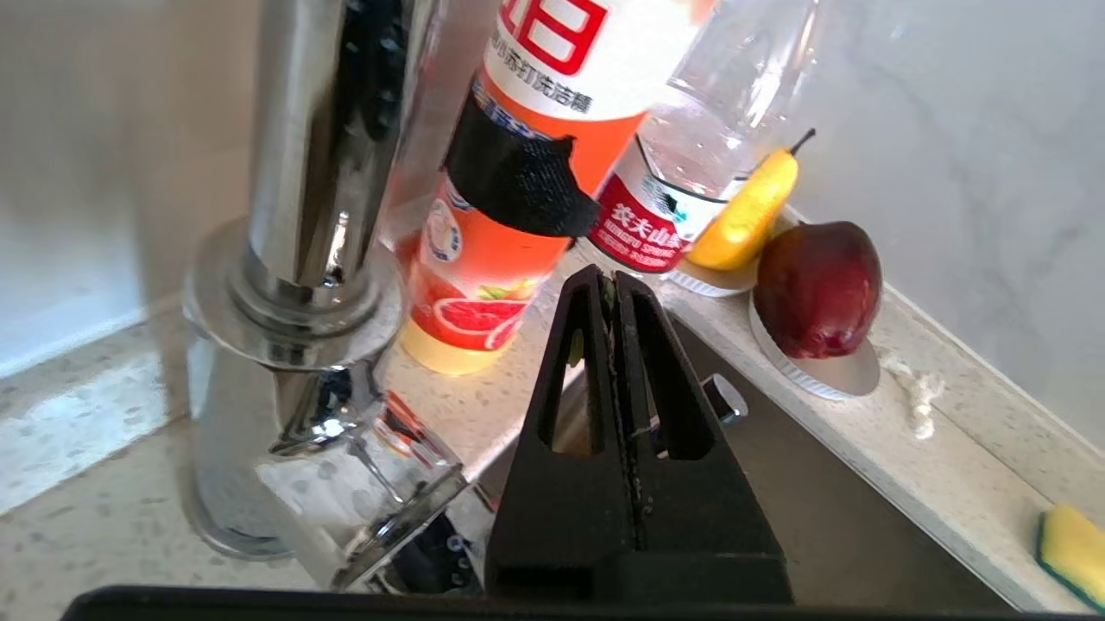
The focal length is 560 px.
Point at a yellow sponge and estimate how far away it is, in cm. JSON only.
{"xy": [1072, 540], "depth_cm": 34.2}
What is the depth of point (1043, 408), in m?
0.375
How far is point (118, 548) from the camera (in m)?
0.158
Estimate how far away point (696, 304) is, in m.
0.362
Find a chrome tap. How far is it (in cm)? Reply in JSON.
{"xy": [305, 490], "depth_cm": 12.4}
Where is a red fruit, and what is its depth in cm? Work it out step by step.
Pixel: (818, 277)
Endpoints: (811, 225), (824, 357)
Apparent span = sqrt((824 - 811)^2 + (357 - 225)^2) = 133 px
Physical span: about 8.2 cm
Depth = focal length * physical span / apparent span = 560 * 8.2 / 133 = 34.5 cm
